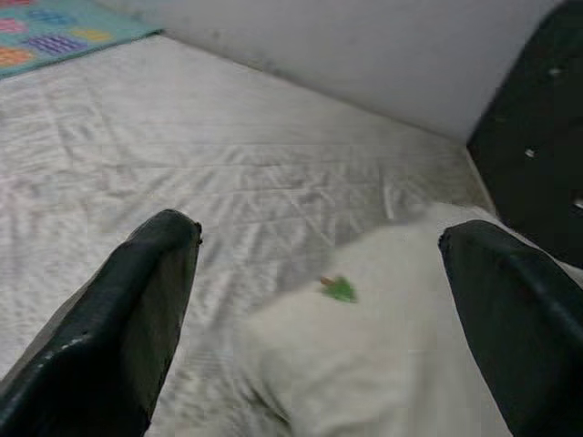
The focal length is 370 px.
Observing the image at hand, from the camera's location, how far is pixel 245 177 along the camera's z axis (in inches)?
30.32

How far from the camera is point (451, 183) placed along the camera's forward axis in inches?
40.28

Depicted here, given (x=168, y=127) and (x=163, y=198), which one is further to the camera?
(x=168, y=127)

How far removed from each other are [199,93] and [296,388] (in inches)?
35.06

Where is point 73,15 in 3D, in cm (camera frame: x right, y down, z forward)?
(-71.7, -66.0, 123.1)

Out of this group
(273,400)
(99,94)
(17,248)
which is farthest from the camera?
(99,94)

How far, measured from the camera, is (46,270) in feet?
1.57

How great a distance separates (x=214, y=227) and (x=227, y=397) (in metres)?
0.29

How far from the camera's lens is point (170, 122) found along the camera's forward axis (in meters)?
0.87

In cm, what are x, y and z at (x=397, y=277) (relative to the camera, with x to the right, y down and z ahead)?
(12.2, 7.1, 42.8)

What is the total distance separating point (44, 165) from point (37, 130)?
0.388 ft

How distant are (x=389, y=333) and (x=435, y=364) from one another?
49 millimetres

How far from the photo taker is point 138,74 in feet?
3.39

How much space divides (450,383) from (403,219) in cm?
50.9

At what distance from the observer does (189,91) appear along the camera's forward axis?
103.1cm

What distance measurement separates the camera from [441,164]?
1.10 m

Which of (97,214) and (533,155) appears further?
(533,155)

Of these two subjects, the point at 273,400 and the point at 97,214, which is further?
the point at 97,214

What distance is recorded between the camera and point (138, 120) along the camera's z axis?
2.746 ft

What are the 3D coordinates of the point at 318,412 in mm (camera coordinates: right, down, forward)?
(25, 179, 339)

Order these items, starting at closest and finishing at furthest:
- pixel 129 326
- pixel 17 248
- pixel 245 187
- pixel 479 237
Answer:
pixel 129 326 → pixel 479 237 → pixel 17 248 → pixel 245 187

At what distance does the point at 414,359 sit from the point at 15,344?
413 millimetres

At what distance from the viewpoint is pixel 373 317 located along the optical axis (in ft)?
1.25
